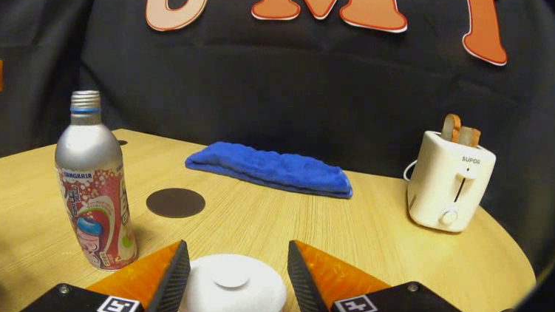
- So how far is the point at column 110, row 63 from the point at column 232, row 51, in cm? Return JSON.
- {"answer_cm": 59.9}
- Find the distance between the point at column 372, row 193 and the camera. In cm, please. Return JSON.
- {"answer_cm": 51.5}
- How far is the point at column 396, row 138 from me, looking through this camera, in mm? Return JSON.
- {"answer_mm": 554}
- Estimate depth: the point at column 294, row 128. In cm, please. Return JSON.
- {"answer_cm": 62.5}
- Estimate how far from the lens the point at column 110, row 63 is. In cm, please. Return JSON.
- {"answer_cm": 73.5}
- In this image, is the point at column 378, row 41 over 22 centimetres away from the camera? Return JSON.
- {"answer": true}
